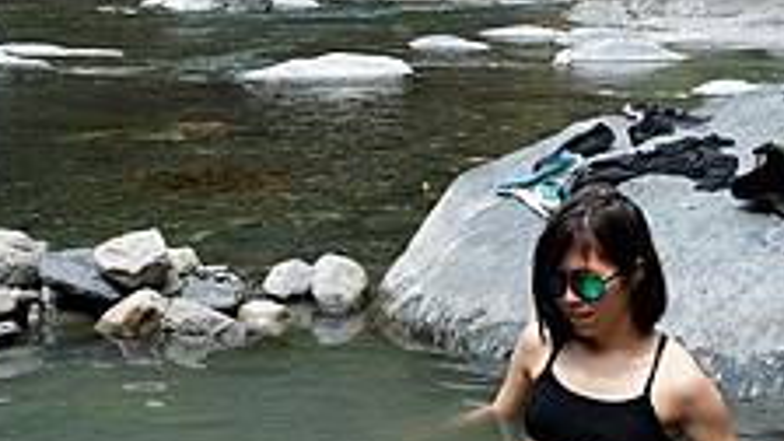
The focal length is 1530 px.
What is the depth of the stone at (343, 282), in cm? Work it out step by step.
Edge pixels: (338, 254), (338, 318)
True span ≈ 27.2 cm
Span in the image = 318 − 254 = 64 px
Depth = focal length × true span / span in the image = 1530 × 27.2 / 64 = 650.2 cm
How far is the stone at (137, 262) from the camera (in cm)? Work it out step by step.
Edge pixels: (94, 258), (172, 258)
True span ≈ 32.0 cm
Span in the image = 172 − 94 = 78 px
Depth = focal length × true span / span in the image = 1530 × 32.0 / 78 = 627.7 cm
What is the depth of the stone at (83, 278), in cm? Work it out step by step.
Edge pixels: (40, 285), (116, 285)
True span ≈ 30.0 cm
Span in the image = 116 − 40 = 76 px
Depth = focal length × true span / span in the image = 1530 × 30.0 / 76 = 603.9 cm
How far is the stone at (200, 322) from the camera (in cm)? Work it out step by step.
Edge pixels: (163, 312), (239, 334)
True span ≈ 30.7 cm
Span in the image = √((239 − 163)² + (334 − 312)²) = 79 px
Depth = focal length × true span / span in the image = 1530 × 30.7 / 79 = 594.6 cm
